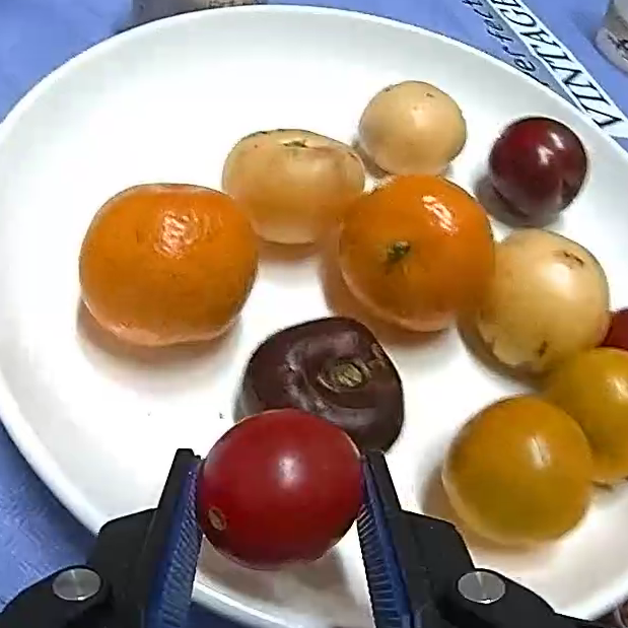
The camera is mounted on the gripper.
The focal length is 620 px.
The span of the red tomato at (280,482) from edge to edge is 0.028 m.
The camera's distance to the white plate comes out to 0.228 m.
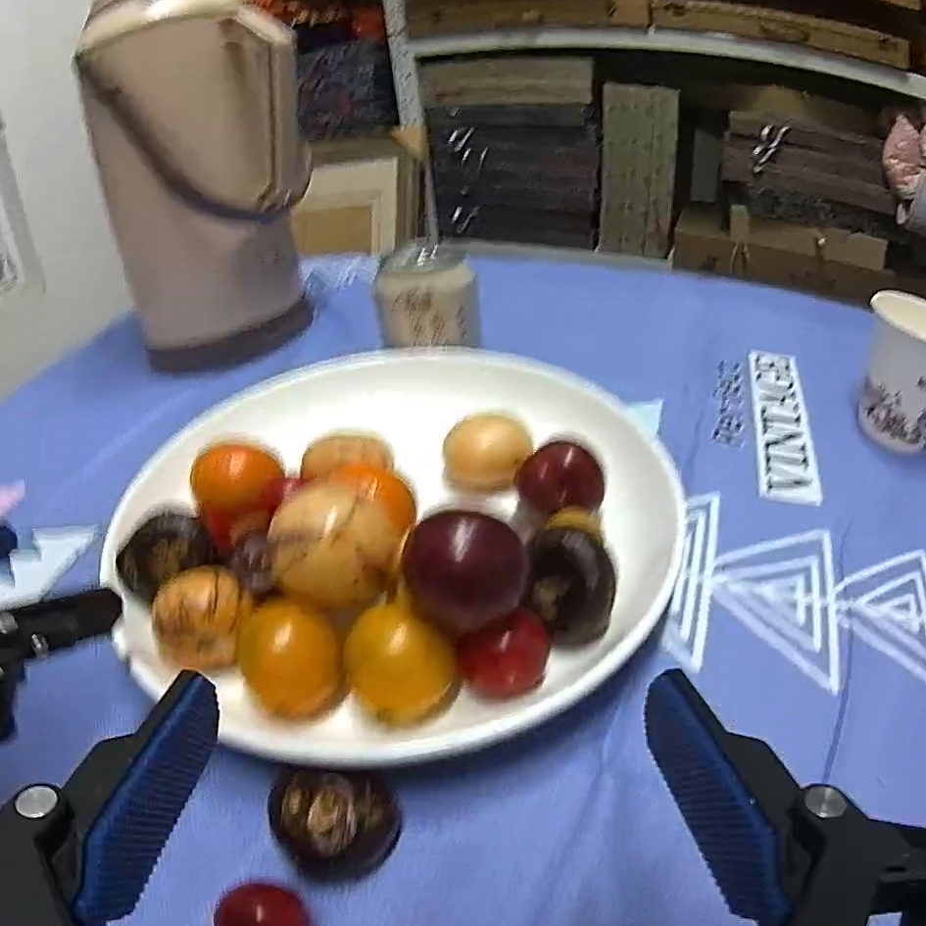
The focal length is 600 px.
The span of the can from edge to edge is 0.062 m.
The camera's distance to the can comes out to 0.332 m.
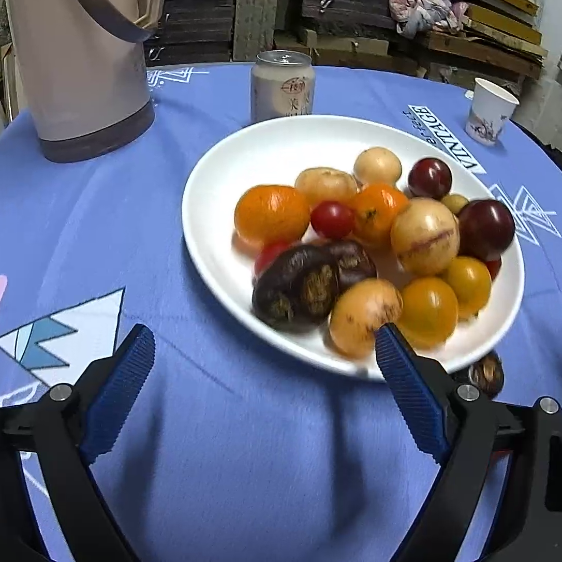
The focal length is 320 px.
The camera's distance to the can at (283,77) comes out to 0.266 m.
